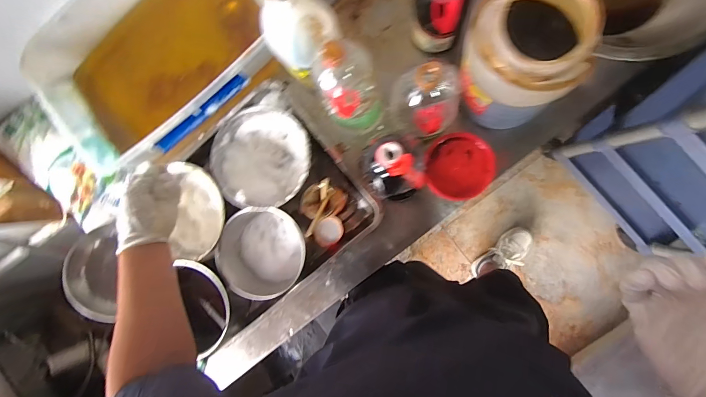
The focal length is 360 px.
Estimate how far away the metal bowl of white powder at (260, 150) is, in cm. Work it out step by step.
Endpoints: (259, 105), (259, 206)
Real size ≈ 21.0 cm
Apparent size = 206 - 105 = 101 px
Depth = focal length · real size / apparent size = 360 · 21.0 / 101 = 74.9 cm
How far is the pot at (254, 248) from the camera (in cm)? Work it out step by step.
Endpoints: (259, 207), (259, 301)
Real size ≈ 19.4 cm
Apparent size = 301 - 207 = 94 px
Depth = focal length · real size / apparent size = 360 · 19.4 / 94 = 74.3 cm
